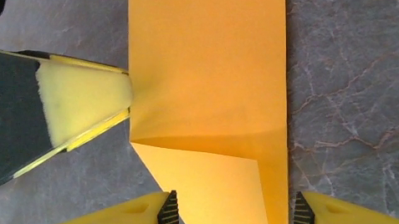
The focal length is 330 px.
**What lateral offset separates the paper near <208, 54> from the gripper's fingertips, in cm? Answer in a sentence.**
The lateral offset of the paper near <208, 54> from the gripper fingertips is 1.4 cm left.

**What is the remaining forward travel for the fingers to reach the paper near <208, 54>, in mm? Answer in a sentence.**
The paper near <208, 54> lies ahead of the gripper tips, along the gripper axis, by 84 mm.

